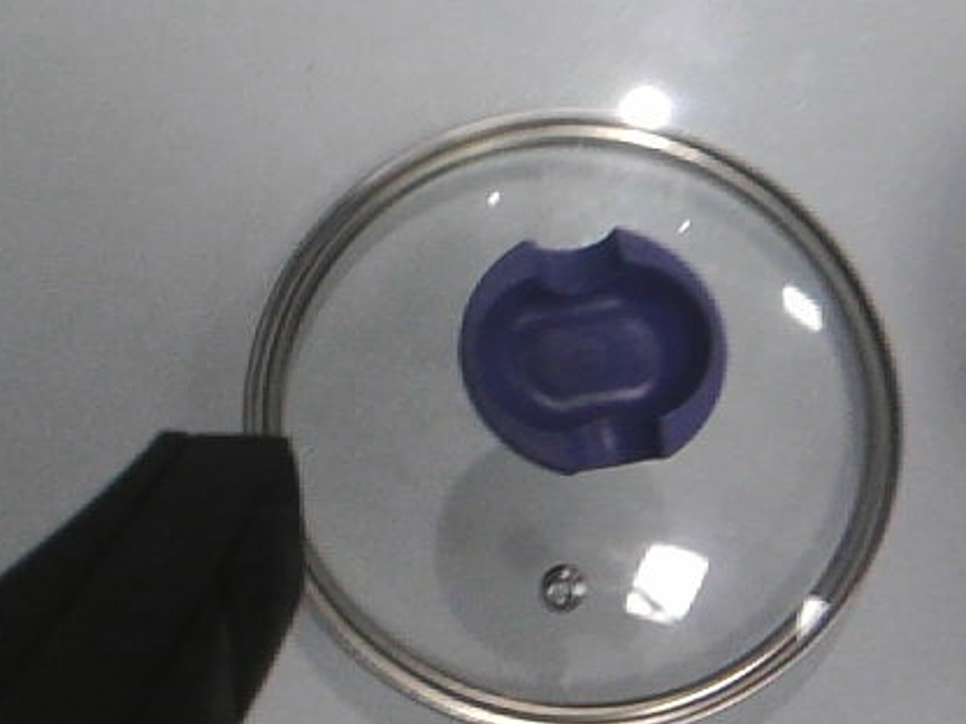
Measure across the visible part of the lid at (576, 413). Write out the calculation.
Physical span ≈ 17.3 cm
Opposite edges: (470, 129), (691, 718)
Span in pixels = √((691 − 470)² + (718 − 129)²) = 629 px
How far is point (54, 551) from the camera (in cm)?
8.6
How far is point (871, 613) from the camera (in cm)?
29.9
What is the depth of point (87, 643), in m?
0.076
